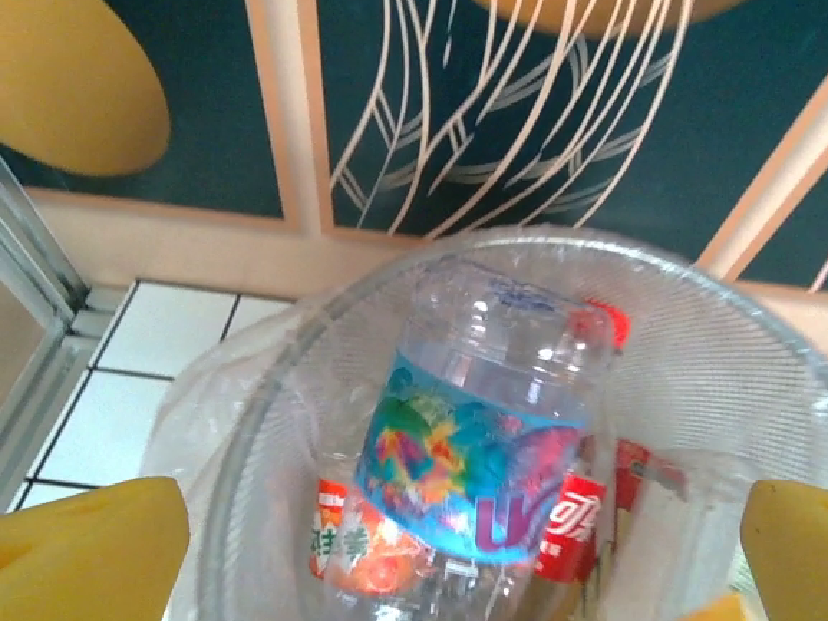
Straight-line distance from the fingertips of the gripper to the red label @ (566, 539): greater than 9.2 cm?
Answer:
yes
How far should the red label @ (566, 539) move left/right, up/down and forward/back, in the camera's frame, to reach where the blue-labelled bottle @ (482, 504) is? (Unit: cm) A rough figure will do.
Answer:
4 cm left, 4 cm up, 8 cm back
